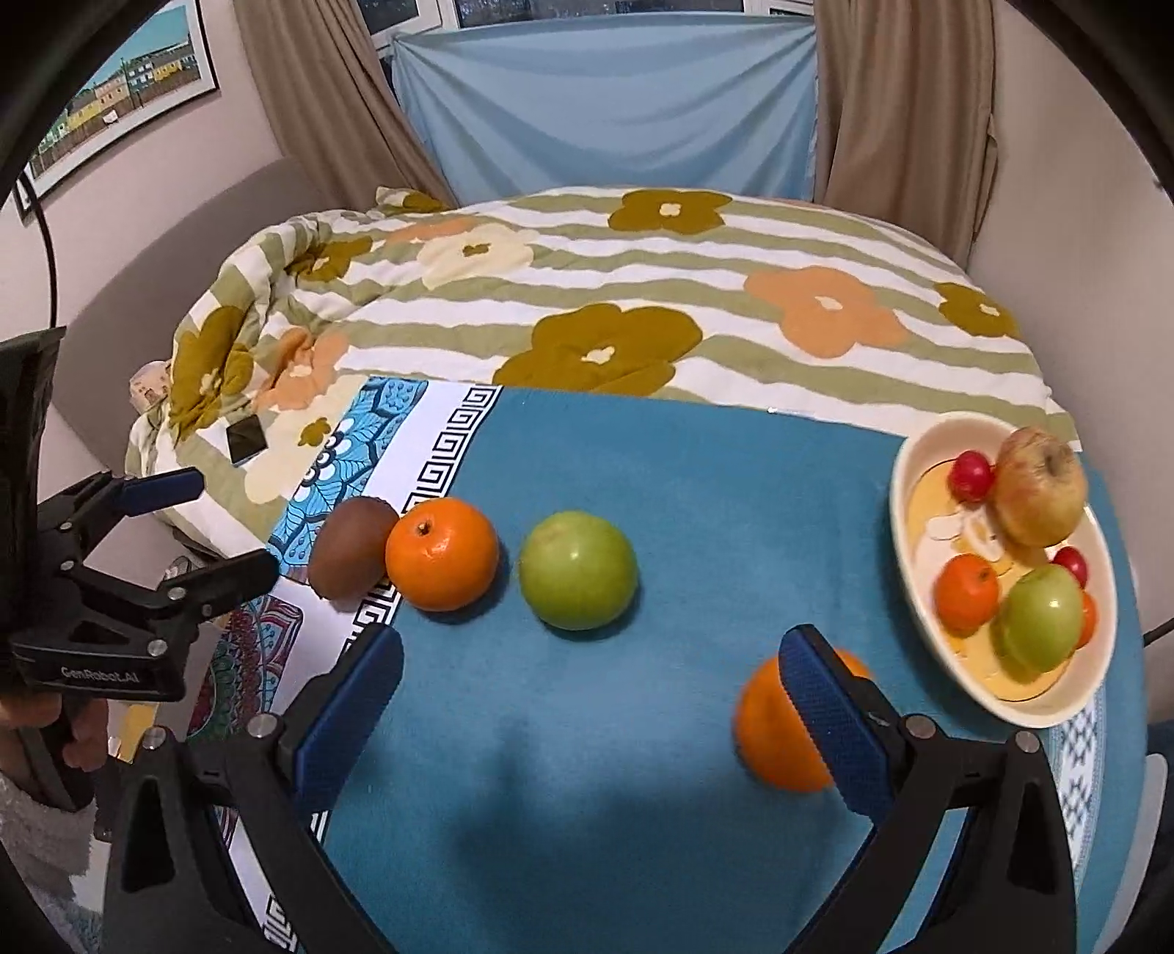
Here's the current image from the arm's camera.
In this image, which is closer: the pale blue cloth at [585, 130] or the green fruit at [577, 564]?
the green fruit
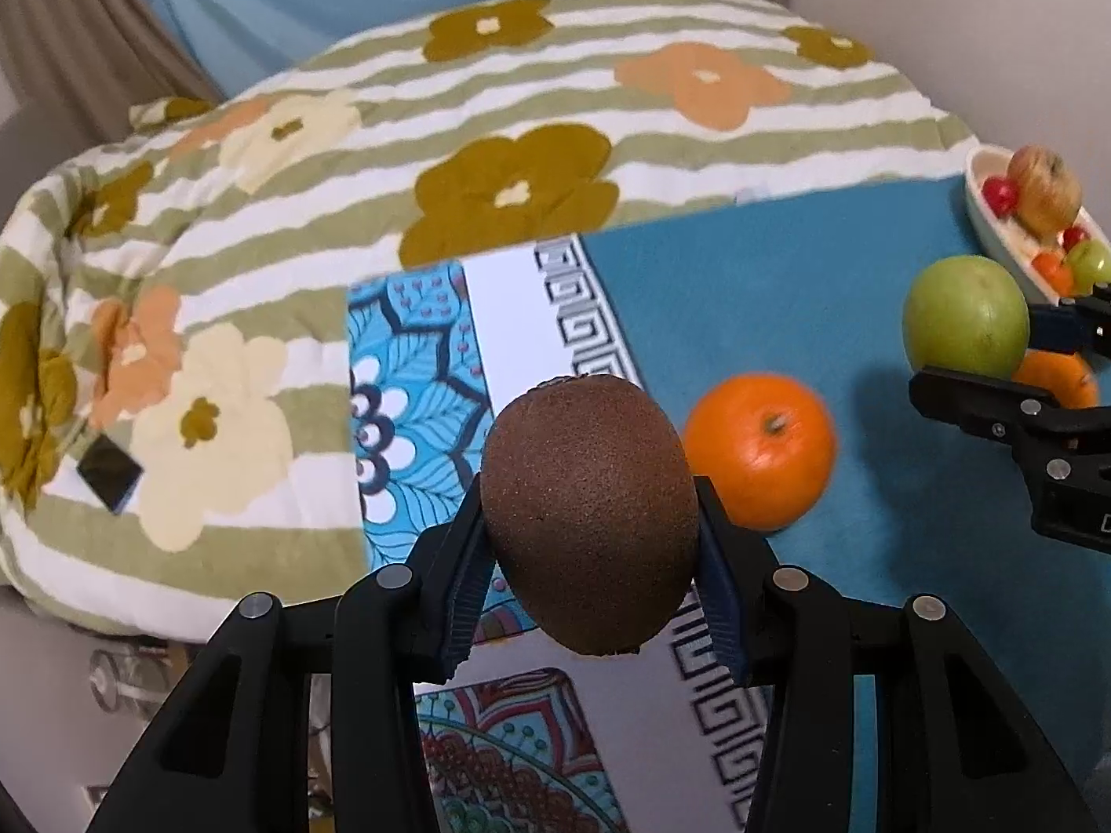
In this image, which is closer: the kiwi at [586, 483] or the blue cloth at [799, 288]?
the kiwi
